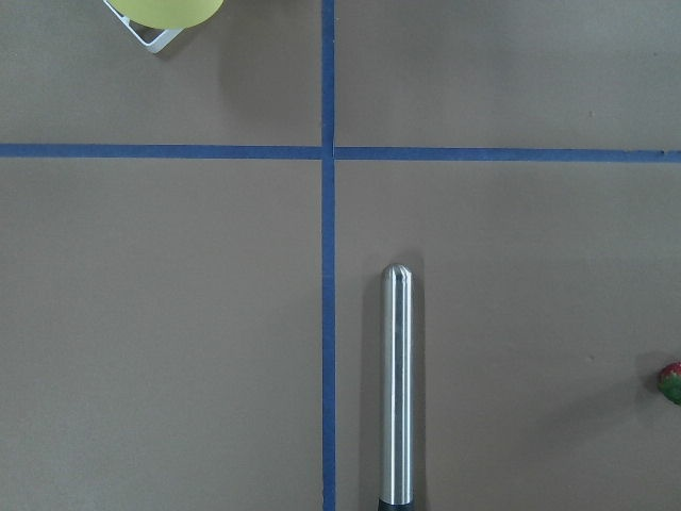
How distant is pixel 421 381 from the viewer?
1.247ft

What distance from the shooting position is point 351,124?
0.375 meters

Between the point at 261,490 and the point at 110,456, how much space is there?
4.52 inches

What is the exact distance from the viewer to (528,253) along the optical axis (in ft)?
1.262

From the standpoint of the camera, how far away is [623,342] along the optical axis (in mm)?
390

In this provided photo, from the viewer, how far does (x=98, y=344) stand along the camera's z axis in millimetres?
365

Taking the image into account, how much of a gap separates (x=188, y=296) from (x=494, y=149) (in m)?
0.258

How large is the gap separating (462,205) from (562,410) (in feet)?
0.586

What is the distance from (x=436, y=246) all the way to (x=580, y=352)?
0.142 meters

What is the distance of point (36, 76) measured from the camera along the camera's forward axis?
360 millimetres

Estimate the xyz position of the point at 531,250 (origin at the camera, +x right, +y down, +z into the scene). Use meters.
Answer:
(0.148, -0.006, 0.385)

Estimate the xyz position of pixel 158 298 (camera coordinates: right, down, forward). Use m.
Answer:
(-0.136, 0.030, 0.367)

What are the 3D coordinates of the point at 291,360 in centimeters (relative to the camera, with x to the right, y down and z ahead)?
(-3.8, 7.7, 37.4)

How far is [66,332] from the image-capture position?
0.363 m

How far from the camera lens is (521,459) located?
1.267 ft

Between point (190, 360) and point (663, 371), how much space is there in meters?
0.366

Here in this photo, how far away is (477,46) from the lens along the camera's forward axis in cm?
38.0

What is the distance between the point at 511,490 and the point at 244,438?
211 millimetres
